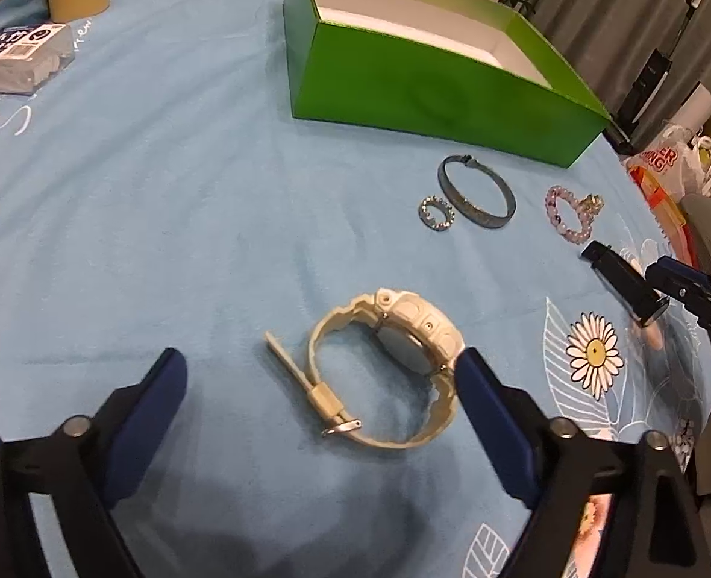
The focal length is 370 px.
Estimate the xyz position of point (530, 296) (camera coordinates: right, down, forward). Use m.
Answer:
(0.110, 0.007, 0.214)

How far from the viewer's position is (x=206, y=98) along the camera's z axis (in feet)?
0.660

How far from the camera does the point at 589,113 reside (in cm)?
24.1

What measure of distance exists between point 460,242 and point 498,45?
1.117 ft

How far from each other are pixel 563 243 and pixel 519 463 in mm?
230

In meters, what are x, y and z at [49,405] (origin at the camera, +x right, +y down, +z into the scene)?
(-0.119, 0.052, 0.105)

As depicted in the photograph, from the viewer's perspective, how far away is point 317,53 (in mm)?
176

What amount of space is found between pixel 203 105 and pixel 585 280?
29.7 cm

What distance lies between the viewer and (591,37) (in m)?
1.614

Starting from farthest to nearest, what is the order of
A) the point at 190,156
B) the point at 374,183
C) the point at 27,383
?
the point at 374,183 → the point at 190,156 → the point at 27,383

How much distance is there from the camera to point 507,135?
0.261m

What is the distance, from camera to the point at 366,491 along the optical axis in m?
0.136

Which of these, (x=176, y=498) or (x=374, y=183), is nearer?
(x=176, y=498)

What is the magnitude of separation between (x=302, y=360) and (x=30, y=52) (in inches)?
10.76

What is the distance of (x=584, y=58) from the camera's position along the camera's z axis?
173.8 centimetres

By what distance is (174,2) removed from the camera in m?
0.251

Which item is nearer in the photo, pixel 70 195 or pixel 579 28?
pixel 70 195

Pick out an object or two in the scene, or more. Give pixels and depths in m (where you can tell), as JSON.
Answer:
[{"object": "white watch", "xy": [380, 368], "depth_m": 0.162}, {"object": "clear plastic box", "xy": [18, 55]}]
